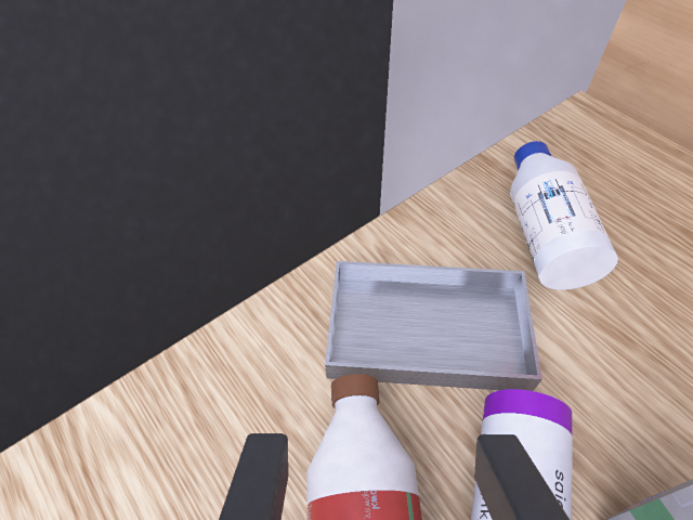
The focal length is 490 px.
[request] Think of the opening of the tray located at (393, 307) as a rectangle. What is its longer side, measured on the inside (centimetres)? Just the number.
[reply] 13.8
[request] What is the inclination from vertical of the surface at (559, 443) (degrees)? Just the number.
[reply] 60
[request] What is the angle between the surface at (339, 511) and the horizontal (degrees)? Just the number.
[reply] 25
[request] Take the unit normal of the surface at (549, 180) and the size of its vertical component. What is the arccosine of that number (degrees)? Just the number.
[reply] 20
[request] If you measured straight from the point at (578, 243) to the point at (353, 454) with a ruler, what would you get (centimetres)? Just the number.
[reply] 21.7
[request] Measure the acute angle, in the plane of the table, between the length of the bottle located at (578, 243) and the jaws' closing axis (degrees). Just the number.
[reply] 87
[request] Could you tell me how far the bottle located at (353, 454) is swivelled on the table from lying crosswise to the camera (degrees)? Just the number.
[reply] 87
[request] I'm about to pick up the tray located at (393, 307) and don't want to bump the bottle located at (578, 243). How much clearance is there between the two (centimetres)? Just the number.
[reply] 1.0
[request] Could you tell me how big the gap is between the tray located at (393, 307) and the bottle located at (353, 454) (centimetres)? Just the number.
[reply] 1.3
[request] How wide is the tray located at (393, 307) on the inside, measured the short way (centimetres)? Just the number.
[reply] 8.2
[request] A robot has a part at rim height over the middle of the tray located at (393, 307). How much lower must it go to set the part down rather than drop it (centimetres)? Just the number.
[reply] 2.0
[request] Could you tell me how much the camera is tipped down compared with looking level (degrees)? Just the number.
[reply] 54
